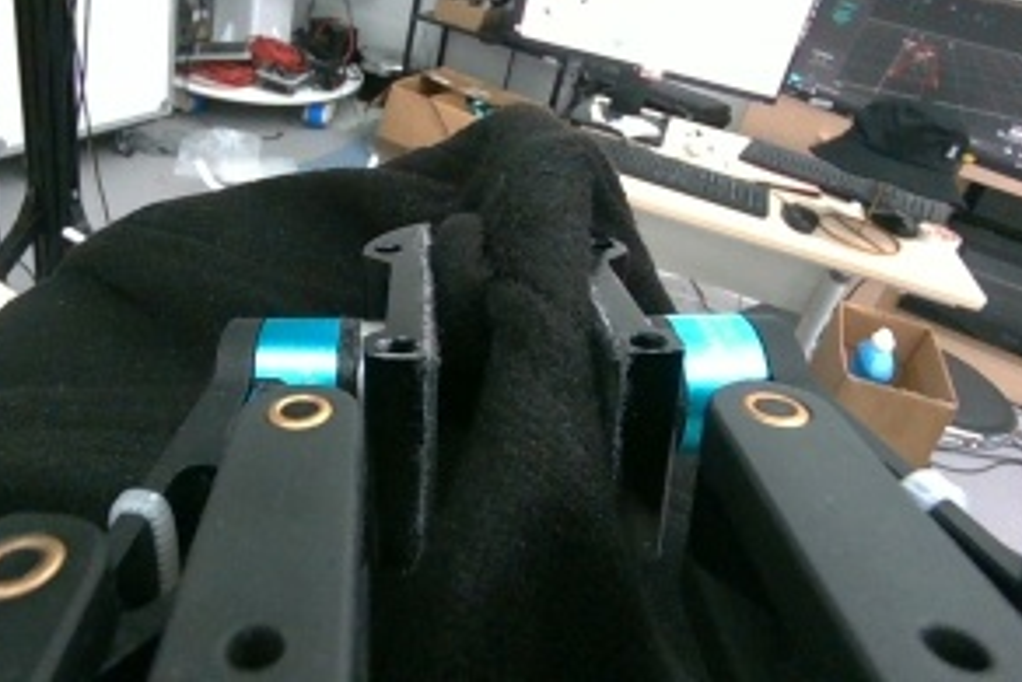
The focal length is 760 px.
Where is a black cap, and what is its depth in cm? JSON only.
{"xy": [901, 148], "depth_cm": 144.3}
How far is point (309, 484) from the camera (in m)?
0.060
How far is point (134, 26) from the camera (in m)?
2.603
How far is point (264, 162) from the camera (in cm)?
291.7
